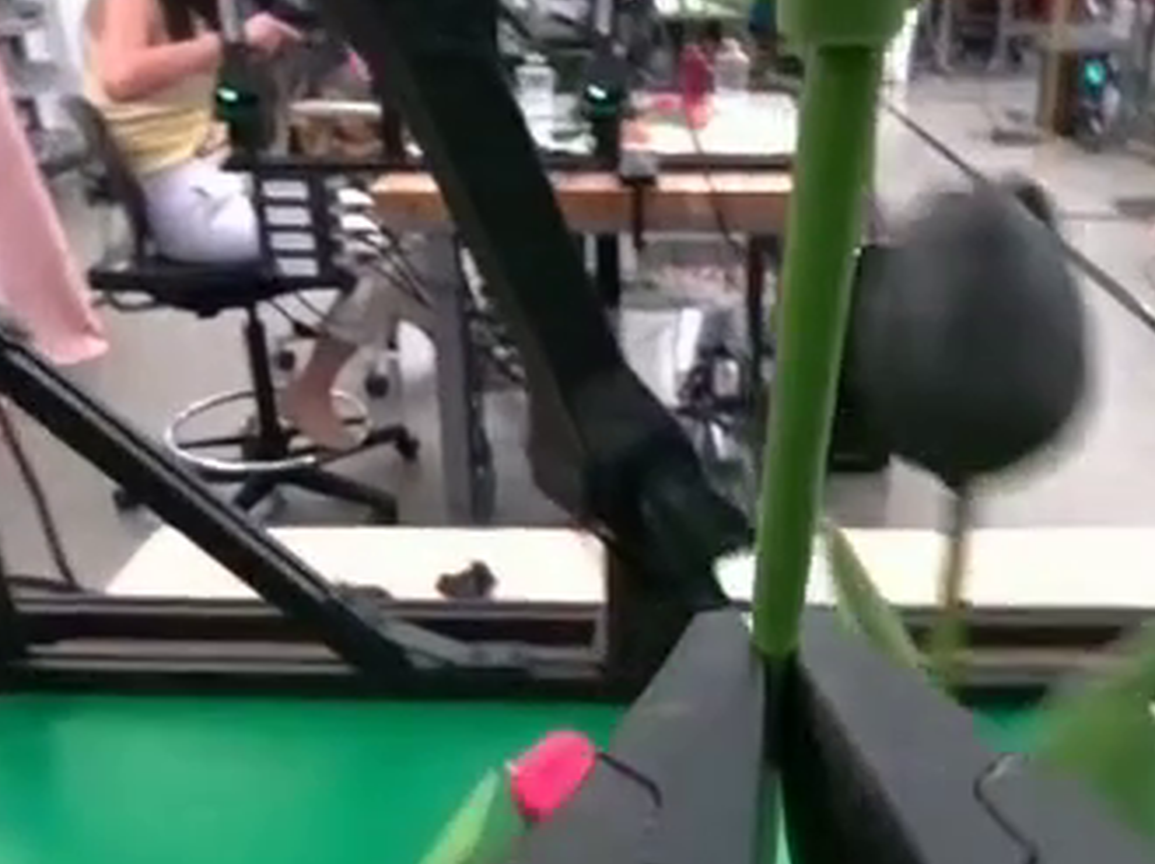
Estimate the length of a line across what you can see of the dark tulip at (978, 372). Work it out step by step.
Real size ≈ 4.0 cm
Edge pixels: (920, 206), (1010, 464)
Apparent size = √((1010 - 920)² + (464 - 206)²) = 273 px
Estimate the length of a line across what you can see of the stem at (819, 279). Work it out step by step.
Real size ≈ 4.9 cm
Edge pixels: (780, 660), (844, 48)
Apparent size = √((844 - 780)² + (660 - 48)²) = 615 px
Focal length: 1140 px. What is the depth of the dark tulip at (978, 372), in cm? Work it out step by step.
Distance from the camera = focal length × real size / apparent size = 1140 × 4.0 / 273 = 16.7 cm
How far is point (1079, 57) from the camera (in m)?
5.14
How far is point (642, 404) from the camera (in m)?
0.52
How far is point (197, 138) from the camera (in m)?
2.17
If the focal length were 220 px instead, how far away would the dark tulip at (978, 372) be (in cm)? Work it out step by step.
Distance from the camera = focal length × real size / apparent size = 220 × 4.0 / 273 = 3.2 cm
